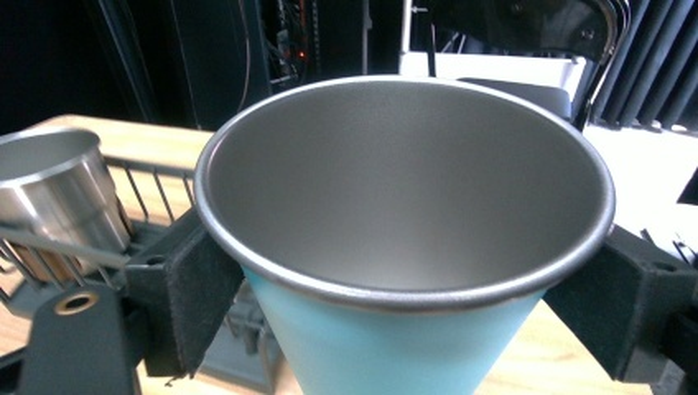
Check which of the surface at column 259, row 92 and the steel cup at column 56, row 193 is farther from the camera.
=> surface at column 259, row 92
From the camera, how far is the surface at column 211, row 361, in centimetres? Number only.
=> 23.1
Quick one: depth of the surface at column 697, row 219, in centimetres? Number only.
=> 124.0
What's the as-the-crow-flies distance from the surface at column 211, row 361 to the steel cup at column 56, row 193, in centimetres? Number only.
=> 14.1
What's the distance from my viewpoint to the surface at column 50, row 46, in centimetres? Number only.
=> 107.6
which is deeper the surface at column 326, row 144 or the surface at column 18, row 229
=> surface at column 18, row 229
